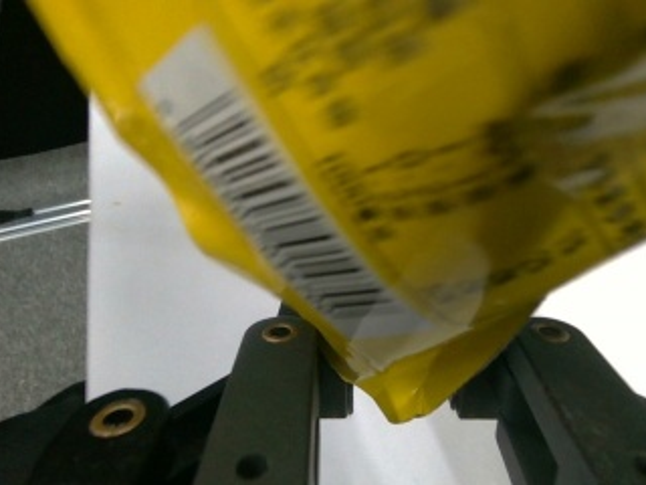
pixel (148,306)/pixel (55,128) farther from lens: pixel (55,128)
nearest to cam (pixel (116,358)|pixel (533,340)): pixel (533,340)
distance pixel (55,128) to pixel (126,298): 110.4 centimeters
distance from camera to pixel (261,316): 17.2 centimeters
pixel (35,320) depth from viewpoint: 95.0 centimeters
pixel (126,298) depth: 18.1 centimeters
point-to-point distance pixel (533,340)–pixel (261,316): 11.9 centimeters
